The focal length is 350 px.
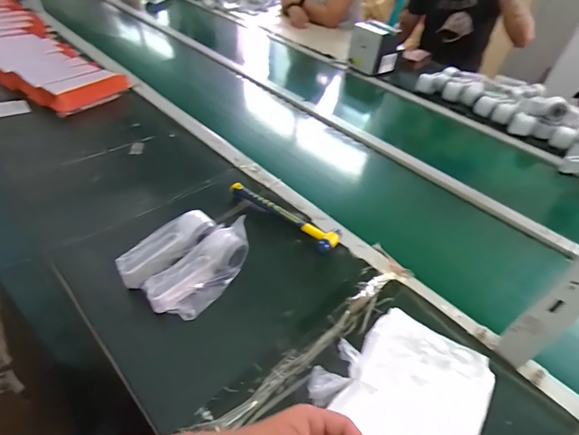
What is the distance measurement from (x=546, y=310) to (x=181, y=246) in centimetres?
51.7

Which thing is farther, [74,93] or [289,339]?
[74,93]

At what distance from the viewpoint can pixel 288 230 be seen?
2.190ft

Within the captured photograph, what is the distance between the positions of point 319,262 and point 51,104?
842 millimetres

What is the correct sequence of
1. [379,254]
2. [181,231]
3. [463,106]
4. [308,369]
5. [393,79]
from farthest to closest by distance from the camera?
1. [393,79]
2. [463,106]
3. [379,254]
4. [181,231]
5. [308,369]

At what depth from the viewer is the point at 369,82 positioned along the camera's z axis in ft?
4.078

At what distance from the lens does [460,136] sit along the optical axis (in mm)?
1501

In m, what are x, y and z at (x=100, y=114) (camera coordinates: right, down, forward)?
(-0.526, -0.288, 0.988)

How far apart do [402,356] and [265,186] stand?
46.1 centimetres

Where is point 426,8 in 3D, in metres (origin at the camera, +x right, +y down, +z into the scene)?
(0.634, -0.964, 1.633)

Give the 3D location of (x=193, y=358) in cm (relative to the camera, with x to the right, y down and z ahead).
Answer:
(-17.6, 25.9, 64.8)

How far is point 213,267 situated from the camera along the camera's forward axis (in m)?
0.553

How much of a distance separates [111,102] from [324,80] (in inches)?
50.06

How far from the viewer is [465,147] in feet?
5.053

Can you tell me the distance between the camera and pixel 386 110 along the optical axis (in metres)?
1.904

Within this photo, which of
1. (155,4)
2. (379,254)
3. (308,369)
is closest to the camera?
(308,369)

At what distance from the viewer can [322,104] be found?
2192 mm

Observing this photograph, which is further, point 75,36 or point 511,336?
point 75,36

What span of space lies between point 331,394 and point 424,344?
14.0 cm

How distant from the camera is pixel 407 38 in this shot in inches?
68.46

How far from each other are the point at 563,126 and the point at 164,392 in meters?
1.215

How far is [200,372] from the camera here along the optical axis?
65.1cm

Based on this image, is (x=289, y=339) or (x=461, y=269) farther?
(x=461, y=269)
